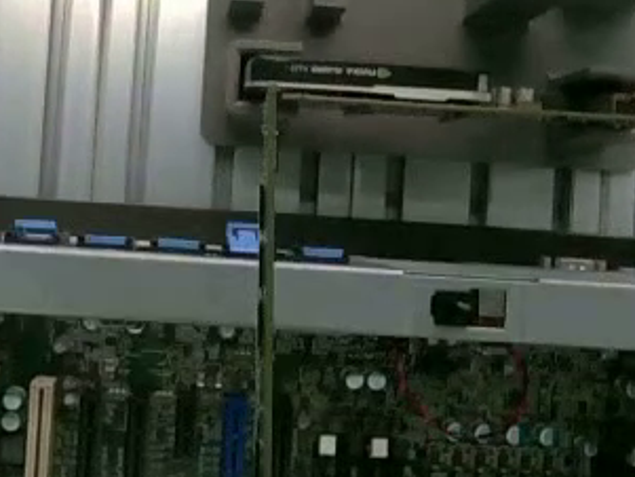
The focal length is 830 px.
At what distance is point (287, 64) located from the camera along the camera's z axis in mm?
305

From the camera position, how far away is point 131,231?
14.06 inches

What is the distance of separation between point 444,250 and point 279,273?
0.576ft

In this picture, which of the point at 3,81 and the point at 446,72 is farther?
the point at 3,81

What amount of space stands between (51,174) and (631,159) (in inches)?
10.64

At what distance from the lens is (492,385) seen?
0.379m

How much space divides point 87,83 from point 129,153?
0.037 metres

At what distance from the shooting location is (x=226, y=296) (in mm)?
210

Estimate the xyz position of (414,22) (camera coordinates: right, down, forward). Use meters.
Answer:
(0.044, -0.099, 0.383)

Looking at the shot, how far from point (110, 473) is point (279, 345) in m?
0.091

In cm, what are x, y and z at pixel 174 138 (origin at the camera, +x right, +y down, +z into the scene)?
(-6.5, -4.6, 37.2)

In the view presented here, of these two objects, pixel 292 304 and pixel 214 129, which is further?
pixel 214 129

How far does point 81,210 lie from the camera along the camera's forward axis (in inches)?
13.91

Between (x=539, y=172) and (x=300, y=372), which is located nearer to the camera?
(x=300, y=372)

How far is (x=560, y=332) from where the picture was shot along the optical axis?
0.736 ft

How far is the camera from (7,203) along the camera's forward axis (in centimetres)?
35.0

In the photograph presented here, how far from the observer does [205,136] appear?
1.226 feet
